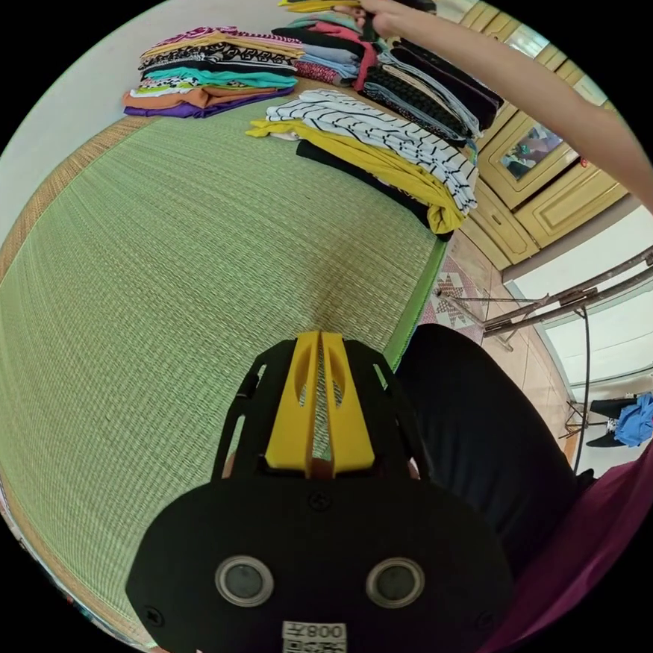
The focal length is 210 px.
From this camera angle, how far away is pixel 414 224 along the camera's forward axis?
15.90 inches

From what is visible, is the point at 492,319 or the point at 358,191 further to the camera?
the point at 492,319

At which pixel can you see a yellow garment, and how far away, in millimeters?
[377, 160], 371 millimeters

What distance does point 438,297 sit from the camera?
1457mm

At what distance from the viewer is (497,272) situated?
2033mm

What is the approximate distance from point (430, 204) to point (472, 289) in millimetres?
1760

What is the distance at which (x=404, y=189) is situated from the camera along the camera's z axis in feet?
1.255

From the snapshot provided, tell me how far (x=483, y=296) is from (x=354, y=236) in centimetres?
214.8

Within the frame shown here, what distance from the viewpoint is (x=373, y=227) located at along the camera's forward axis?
360 mm

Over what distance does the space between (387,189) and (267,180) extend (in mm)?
261

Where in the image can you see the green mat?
[147, 276]

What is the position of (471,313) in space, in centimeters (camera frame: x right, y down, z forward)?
(127.1, -13.1, 158.8)

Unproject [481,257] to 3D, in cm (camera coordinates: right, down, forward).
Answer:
(177.1, -81.1, 195.1)

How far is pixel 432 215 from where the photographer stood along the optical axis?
38.0cm

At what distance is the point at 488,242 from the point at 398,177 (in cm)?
224.6

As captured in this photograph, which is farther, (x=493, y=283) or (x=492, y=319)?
(x=493, y=283)

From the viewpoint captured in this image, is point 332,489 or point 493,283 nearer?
point 332,489

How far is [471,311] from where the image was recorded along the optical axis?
1612 mm

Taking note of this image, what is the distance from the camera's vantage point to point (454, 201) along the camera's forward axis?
37.3cm
